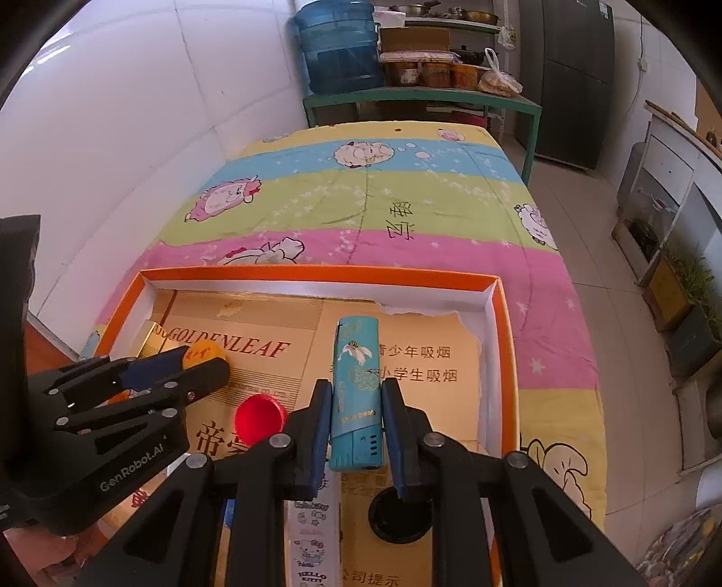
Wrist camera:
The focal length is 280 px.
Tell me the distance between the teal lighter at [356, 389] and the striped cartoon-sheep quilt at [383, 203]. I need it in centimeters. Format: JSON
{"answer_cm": 20.5}

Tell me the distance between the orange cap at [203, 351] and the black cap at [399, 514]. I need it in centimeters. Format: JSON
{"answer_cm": 14.6}

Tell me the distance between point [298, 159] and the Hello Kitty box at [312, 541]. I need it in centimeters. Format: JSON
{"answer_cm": 44.1}

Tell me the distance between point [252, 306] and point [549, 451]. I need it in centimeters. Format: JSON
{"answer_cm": 21.9}

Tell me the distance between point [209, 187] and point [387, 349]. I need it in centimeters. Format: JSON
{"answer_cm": 40.5}

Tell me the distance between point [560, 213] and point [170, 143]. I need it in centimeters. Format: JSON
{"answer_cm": 151.2}

